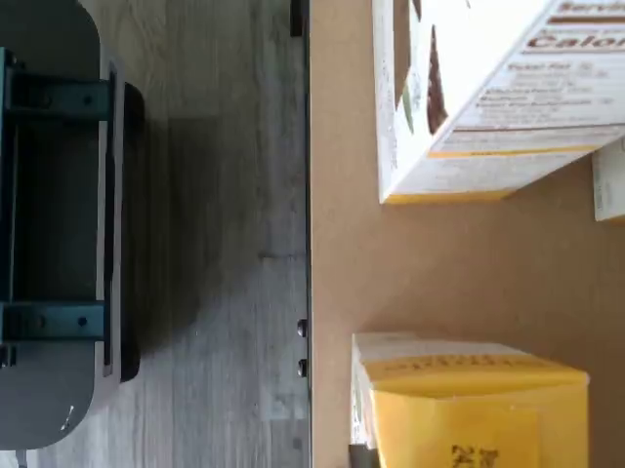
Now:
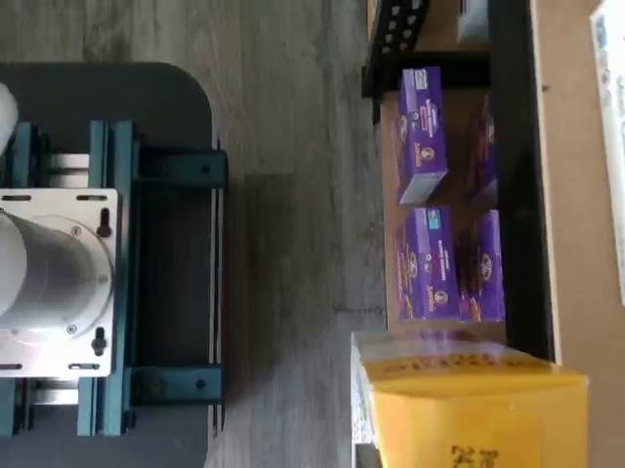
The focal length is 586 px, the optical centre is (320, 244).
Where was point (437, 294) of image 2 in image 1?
hidden
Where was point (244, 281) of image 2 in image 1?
[167, 226]
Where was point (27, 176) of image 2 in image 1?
out of view
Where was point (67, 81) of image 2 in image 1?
out of view
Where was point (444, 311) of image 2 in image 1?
hidden
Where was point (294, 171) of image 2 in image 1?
[219, 113]
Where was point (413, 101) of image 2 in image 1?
hidden
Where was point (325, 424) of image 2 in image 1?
[248, 368]
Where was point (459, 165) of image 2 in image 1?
hidden
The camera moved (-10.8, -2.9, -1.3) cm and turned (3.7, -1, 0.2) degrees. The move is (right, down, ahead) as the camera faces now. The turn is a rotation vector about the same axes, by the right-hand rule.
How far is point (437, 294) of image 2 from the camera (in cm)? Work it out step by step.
Same point in image 1: hidden, so can't triangulate
Depth by eye ≈ 72.0 cm
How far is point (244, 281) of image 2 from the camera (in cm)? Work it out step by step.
Same point in image 1: (167, 226)
Lens distortion: small
Corrected for the turn = (167, 226) rotated by (-3.7, 1, -0.2) degrees = (178, 264)
Parallax in x = 178 - 244 = -66 px
Pixels from centre = 178 - 320 = -142 px
Depth = (focal length · move right - pixels from centre · move ahead) / parallax = (586 · (-10.8) - (-142) · (-1.3)) / (-66) = (-6328.8 - 184.6) / (-66) = -6513.4 / (-66) = 98.7 cm
